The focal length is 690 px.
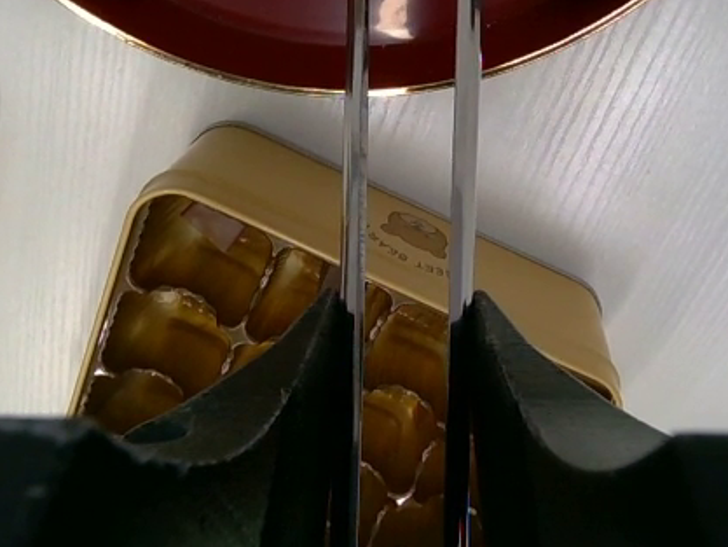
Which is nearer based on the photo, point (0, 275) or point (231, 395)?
point (231, 395)

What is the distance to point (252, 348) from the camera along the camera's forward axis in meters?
0.246

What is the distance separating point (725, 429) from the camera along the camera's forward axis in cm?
30.5

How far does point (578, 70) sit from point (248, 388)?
0.604 ft

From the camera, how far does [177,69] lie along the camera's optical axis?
25.1cm

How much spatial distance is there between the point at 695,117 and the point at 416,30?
10.4 centimetres

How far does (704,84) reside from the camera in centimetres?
22.4

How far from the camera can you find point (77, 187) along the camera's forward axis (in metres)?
0.286

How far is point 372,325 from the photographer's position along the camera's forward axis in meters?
0.244

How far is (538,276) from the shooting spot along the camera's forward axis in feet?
0.864

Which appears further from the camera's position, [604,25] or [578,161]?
[578,161]

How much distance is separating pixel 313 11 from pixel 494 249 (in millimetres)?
112

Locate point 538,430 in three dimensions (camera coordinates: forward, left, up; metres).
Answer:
(0.072, -0.018, -0.016)

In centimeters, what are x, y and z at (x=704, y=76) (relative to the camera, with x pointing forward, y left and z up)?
(22.2, -11.7, 6.8)

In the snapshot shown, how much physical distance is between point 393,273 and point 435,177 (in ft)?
0.176

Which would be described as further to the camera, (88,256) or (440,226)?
(88,256)

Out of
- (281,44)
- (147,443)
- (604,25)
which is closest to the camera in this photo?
(147,443)

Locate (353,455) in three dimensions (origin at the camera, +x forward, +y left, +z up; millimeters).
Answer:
(123, 2, -32)

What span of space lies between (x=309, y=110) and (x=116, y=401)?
13.9cm

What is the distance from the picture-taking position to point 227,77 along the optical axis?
0.727ft

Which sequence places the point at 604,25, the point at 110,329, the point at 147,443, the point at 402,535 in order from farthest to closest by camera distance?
the point at 402,535 → the point at 110,329 → the point at 604,25 → the point at 147,443

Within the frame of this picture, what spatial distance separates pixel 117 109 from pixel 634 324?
0.736 ft

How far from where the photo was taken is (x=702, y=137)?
23.4 centimetres
